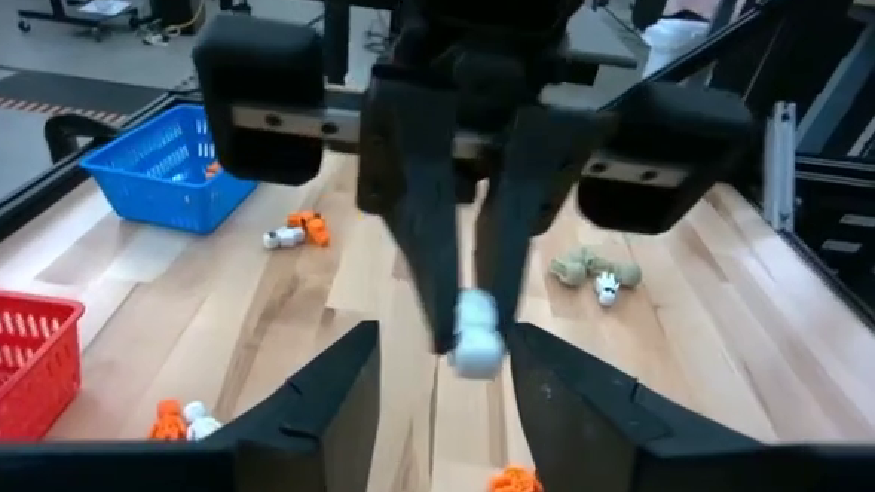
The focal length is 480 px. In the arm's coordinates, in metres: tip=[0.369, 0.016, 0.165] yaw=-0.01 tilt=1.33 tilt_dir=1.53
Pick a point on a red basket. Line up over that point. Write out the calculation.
Red basket: pixel (2, 336)
Where the gripper would land: below the picture
Offset right in the picture ≈ -0.230 m
Offset up in the picture ≈ 0.123 m
Picture right, in the arm's axes = (cos(yaw), sin(yaw)) = (cos(-0.01), sin(-0.01)) = (1.000, -0.010)
Picture up, in the arm's axes = (-sin(yaw), cos(yaw)) = (0.010, 1.000)
Move = offset right × picture right + offset up × picture up = -0.230 × (1.000, -0.010) + 0.123 × (0.010, 1.000) = (-0.229, 0.125) m
Goal = tip + move = (0.369, 0.016) + (-0.229, 0.125) = (0.140, 0.141) m
Distance to move = √((-0.229)² + 0.125²) = 0.261 m
Already lined up (within 0.02 m)? 0.261 ≥ 0.02, so no
